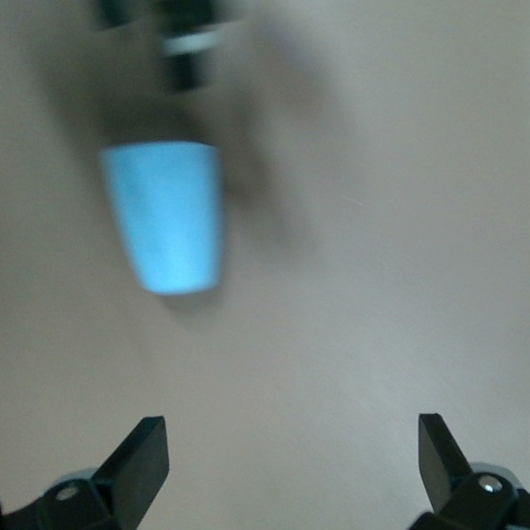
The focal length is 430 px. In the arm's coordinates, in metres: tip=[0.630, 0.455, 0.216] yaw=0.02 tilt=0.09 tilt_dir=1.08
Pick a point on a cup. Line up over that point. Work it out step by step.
Cup: at (167, 215)
Where the gripper would land: (296, 326)
Gap right in the picture: about -0.094 m
Gap up in the picture: about 0.093 m
Picture right, in the arm's axes = (cos(yaw), sin(yaw)) = (cos(0.02), sin(0.02)) = (1.000, 0.020)
Picture up, in the arm's axes = (-sin(yaw), cos(yaw)) = (-0.020, 1.000)
Move = gap right * picture right + gap up * picture up = -0.094 * (1.000, 0.020) + 0.093 * (-0.020, 1.000) = (-0.096, 0.091) m
Goal = tip + move = (0.630, 0.455) + (-0.096, 0.091) = (0.534, 0.546) m
Length of the move = sqrt((-0.096)^2 + 0.091^2) = 0.132 m
Already lined up (within 0.02 m)? 0.132 >= 0.02, so no
